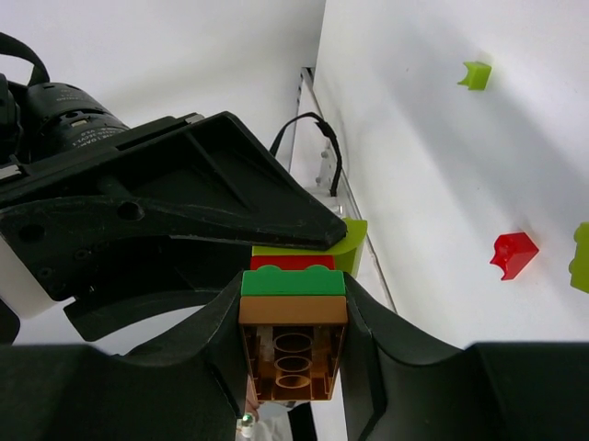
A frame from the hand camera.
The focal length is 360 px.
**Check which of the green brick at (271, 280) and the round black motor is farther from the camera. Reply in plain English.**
That would be the round black motor.

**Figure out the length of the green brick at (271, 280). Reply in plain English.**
It's 1.3 inches long.

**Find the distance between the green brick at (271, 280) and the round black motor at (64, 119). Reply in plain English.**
Roughly 6.1 inches.

